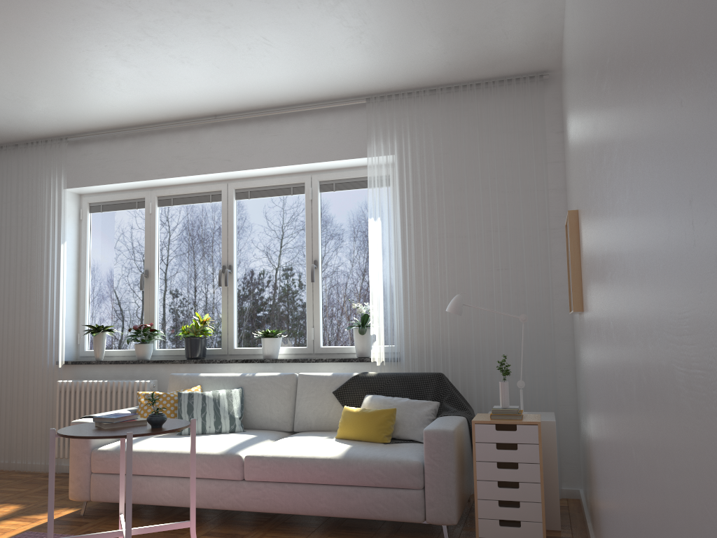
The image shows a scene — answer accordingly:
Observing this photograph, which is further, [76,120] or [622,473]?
[76,120]

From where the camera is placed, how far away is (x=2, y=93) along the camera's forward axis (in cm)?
452

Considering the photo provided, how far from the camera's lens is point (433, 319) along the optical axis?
14.5ft

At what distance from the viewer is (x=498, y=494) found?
3192 mm

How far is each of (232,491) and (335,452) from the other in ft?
2.13

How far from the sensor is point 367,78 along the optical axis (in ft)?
14.4

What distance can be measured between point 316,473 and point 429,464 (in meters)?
0.63

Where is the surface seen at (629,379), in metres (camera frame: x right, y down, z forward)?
(0.68, 0.25, 1.55)

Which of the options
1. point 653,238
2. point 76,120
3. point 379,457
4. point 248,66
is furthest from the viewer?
point 76,120

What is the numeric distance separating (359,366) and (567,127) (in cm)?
217

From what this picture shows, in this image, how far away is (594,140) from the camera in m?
2.14

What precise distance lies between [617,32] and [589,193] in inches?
42.1

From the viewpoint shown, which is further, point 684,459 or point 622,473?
point 622,473

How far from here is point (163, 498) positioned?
12.1 ft

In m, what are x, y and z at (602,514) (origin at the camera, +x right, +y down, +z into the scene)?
(1.01, 0.97, 2.56)

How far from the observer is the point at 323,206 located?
16.6 ft

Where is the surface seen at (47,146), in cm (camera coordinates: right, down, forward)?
(-274, -117, 547)

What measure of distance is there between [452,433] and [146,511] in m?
2.12

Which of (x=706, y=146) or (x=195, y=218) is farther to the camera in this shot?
(x=195, y=218)

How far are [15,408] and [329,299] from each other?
2.93 m

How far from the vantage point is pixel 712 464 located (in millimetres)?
799

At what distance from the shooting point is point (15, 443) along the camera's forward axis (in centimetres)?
536

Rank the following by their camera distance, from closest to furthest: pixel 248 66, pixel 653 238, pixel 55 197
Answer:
1. pixel 653 238
2. pixel 248 66
3. pixel 55 197
